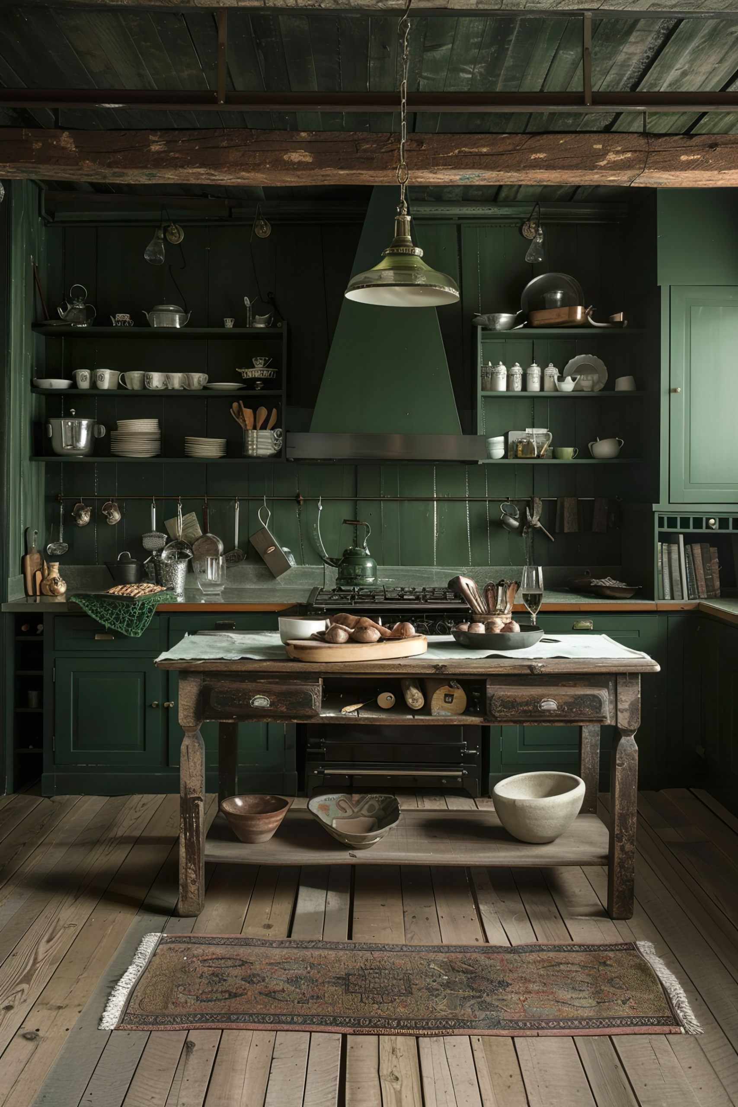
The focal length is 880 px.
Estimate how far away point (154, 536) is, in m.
4.980
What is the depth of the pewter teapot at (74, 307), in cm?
475.4
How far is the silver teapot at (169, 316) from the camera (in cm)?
479.7
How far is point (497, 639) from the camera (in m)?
2.977
